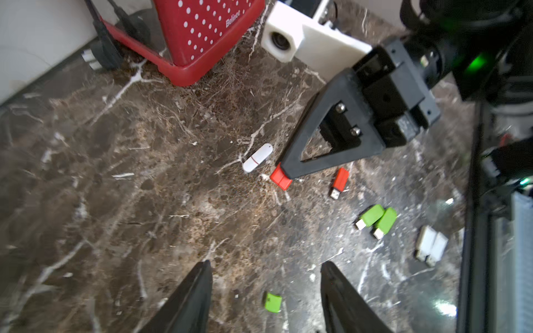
What's the approach distance from the fingertips to the red usb drive near (281,179)? Round it. Spell it out. Three inches.
Compute the distance from the fingertips to the uncapped red drive near (339,182). Round it. Spell it out. Ten inches.
